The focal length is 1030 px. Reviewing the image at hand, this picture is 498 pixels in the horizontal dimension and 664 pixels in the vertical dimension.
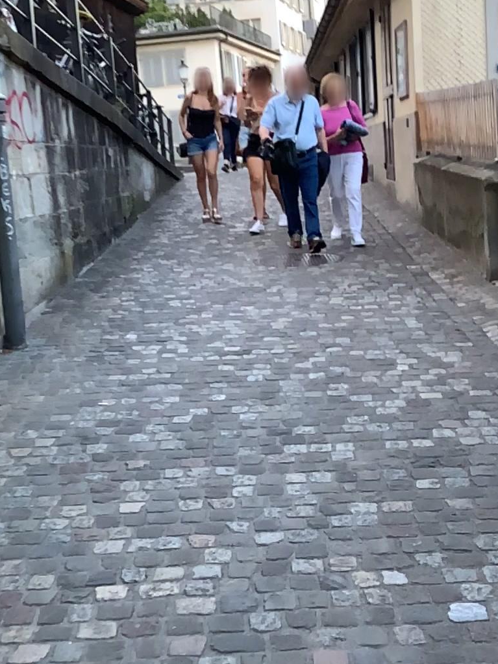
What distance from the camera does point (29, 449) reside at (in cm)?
408

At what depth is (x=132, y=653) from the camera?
8.38 ft

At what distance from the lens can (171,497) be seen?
11.6 ft

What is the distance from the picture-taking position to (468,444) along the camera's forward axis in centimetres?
393

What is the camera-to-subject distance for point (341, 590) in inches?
112

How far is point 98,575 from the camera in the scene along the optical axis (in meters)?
2.98

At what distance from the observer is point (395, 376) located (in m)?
4.88
